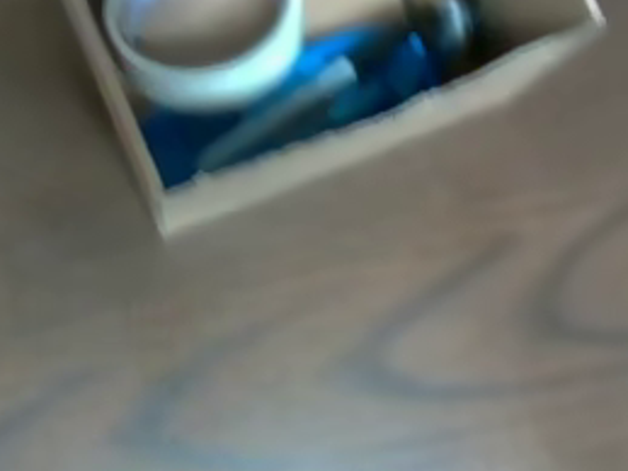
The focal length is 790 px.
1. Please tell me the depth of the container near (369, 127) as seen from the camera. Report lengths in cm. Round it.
It's 33cm away.
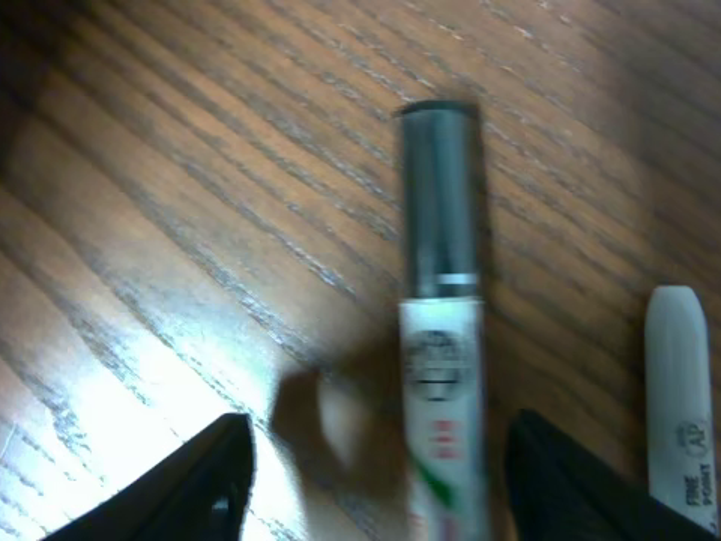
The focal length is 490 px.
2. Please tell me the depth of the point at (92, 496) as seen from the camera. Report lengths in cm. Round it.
It's 11cm away.
